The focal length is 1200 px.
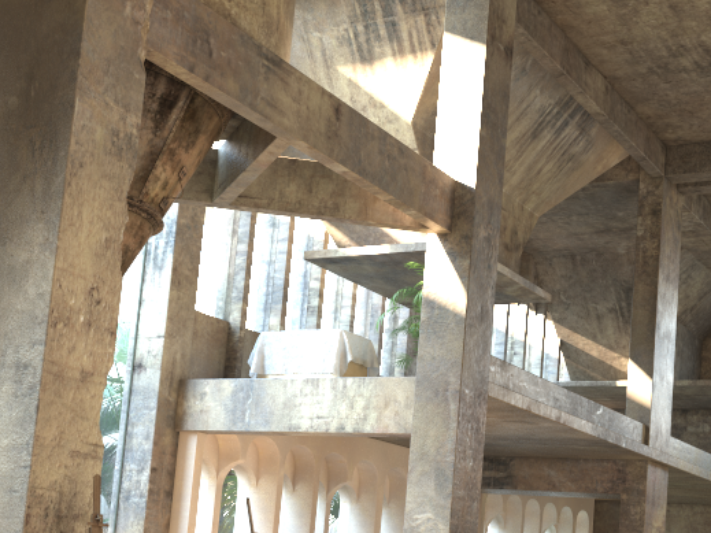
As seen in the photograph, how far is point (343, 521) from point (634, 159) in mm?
42162

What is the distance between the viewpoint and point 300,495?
1876 centimetres

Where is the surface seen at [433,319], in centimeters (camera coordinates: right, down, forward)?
(93, 64, 1430)

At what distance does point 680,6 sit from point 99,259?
10670 millimetres

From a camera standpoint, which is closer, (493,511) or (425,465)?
(425,465)

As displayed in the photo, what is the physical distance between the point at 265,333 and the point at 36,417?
9.28 m

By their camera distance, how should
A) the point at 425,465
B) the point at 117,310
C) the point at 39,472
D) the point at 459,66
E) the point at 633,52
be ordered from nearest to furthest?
the point at 39,472
the point at 117,310
the point at 425,465
the point at 459,66
the point at 633,52

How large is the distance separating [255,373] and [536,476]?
6524mm

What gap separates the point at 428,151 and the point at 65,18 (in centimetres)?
950

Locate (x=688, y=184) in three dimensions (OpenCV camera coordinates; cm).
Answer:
(592, -144, 2155)

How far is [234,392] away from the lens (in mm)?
16097

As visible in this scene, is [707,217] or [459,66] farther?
[707,217]

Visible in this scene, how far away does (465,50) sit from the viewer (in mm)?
15047

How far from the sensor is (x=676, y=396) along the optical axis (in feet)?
89.7

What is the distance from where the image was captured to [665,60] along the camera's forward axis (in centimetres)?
1800

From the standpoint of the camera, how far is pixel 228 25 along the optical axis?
11.1 meters

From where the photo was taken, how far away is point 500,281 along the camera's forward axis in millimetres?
18443

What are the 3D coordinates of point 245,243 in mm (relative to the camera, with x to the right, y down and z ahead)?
(-1613, -323, 18050)

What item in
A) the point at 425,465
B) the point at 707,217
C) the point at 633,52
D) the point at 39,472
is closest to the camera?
the point at 39,472

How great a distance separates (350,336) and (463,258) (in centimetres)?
269

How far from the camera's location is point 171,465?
16398mm

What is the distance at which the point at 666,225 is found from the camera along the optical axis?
2111 centimetres

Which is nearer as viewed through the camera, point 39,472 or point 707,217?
point 39,472
